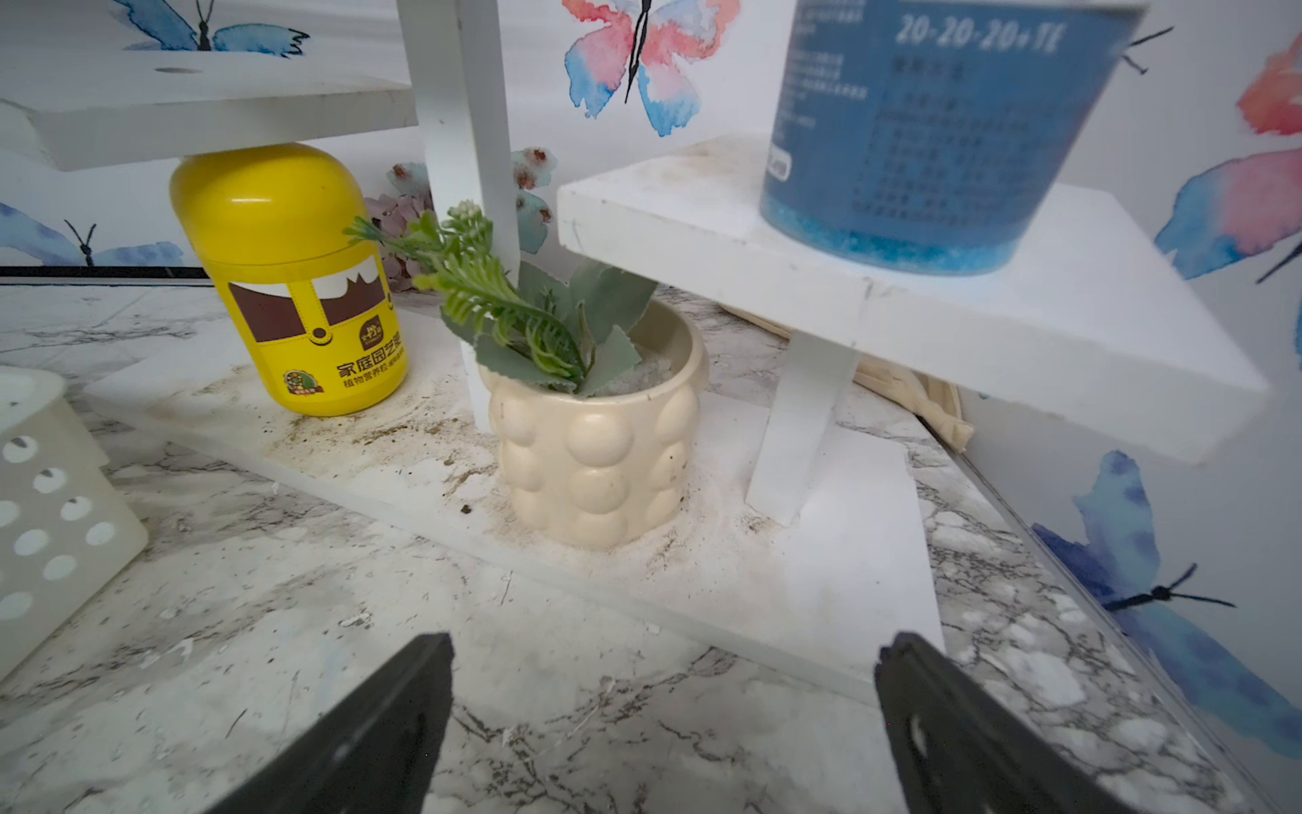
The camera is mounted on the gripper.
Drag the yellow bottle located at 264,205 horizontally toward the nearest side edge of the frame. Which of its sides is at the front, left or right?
left
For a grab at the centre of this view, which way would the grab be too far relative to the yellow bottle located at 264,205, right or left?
right
